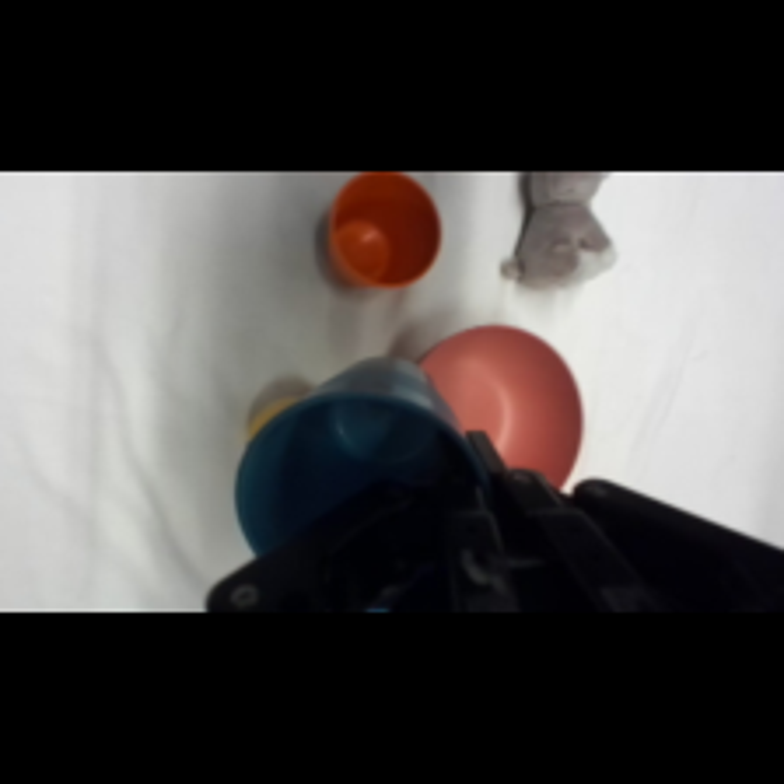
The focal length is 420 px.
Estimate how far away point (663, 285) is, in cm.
46.2
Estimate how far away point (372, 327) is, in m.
0.38
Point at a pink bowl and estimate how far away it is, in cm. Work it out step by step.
Position in the image: (502, 383)
Edges: (467, 334), (570, 471)
Size in pixels = √((570 - 467)² + (471 - 334)²) = 171 px
Real size ≈ 15.7 cm
Depth = focal length × real size / size in pixels = 420 × 15.7 / 171 = 38.6 cm
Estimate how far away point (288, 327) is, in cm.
35.6
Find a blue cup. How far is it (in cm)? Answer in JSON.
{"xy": [383, 421], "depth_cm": 19.7}
